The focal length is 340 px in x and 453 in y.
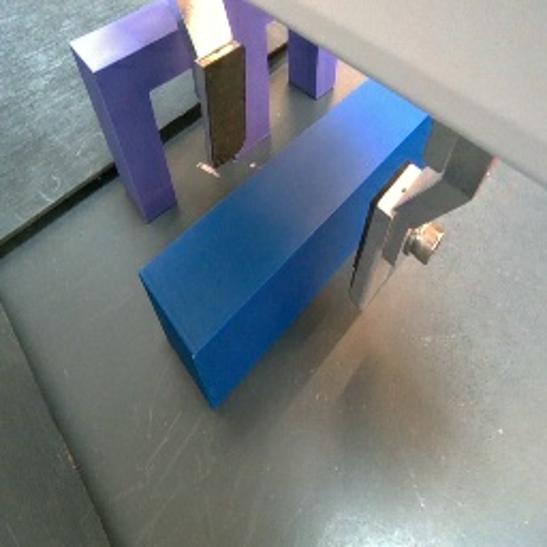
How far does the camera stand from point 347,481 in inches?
4.85

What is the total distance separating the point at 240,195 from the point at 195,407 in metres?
0.07

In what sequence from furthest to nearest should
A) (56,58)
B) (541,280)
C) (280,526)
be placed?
(56,58) > (541,280) > (280,526)

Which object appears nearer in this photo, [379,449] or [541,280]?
[379,449]

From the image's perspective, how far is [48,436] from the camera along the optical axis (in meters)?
0.12

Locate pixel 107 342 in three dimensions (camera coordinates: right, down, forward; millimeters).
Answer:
(-74, 24, 156)

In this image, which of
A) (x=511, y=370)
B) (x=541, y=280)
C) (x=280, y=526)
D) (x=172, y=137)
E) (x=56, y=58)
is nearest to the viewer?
(x=280, y=526)

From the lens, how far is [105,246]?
0.603 ft

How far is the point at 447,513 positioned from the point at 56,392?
16.0 centimetres

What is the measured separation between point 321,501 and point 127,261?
12.9cm

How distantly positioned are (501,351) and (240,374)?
0.11 m

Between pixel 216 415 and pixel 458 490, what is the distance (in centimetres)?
9.3

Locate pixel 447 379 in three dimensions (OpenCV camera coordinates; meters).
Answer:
(0.076, 0.033, 0.140)

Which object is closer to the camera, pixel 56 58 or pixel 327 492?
pixel 327 492

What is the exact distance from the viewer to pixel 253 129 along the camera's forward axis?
8.38 inches

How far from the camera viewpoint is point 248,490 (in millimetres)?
124

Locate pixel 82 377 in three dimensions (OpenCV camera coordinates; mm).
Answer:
(-82, 34, 148)

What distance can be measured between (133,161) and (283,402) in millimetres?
115

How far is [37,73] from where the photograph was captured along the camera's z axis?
0.19m

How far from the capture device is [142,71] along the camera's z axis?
0.15 m

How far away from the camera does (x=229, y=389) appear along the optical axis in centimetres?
14.0

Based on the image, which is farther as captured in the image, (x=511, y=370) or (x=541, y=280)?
(x=541, y=280)

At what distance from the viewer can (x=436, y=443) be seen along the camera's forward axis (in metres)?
0.13
